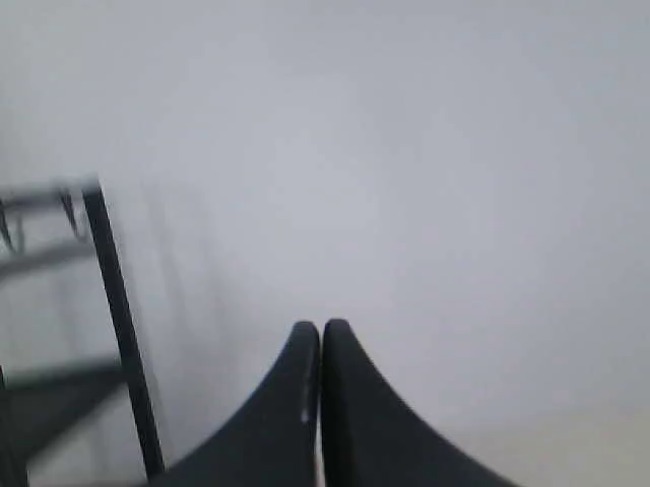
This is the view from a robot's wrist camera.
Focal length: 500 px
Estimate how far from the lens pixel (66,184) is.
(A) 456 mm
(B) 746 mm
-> B
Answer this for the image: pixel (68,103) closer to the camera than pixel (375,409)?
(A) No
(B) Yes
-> A
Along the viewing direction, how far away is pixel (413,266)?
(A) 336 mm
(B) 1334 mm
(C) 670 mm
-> C
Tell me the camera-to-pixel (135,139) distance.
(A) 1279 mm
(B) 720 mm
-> B
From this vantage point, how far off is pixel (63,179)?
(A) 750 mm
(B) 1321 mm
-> A
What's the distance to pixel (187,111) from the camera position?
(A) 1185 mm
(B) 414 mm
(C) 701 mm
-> C
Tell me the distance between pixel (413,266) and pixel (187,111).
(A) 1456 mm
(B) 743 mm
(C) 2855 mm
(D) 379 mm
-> D
